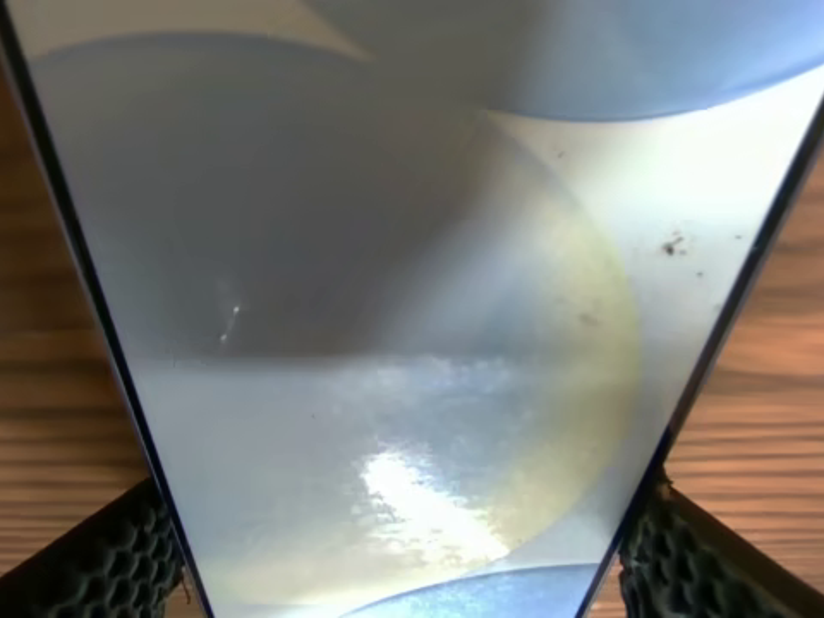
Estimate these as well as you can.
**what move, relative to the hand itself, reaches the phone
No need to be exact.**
0 inches to the right, 2 inches up and 0 inches back to reach the phone.

